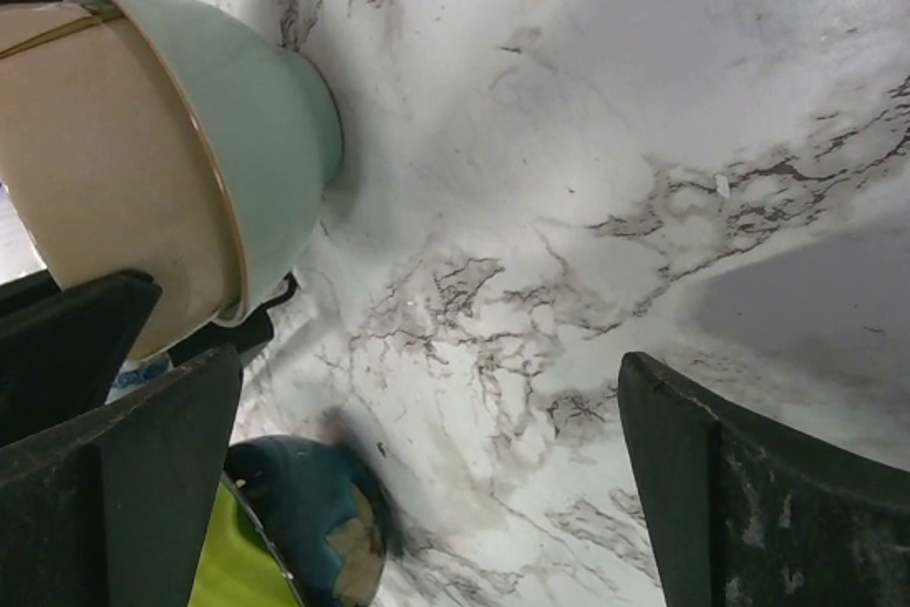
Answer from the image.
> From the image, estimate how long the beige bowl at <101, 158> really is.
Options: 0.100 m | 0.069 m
0.100 m
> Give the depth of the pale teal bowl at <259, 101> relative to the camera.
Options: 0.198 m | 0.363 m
0.198 m
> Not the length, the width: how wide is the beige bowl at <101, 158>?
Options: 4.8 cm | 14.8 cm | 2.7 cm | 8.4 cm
4.8 cm
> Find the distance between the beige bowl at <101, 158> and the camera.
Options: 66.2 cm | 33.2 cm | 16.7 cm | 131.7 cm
16.7 cm
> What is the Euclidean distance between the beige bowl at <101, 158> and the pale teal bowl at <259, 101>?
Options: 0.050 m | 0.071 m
0.050 m
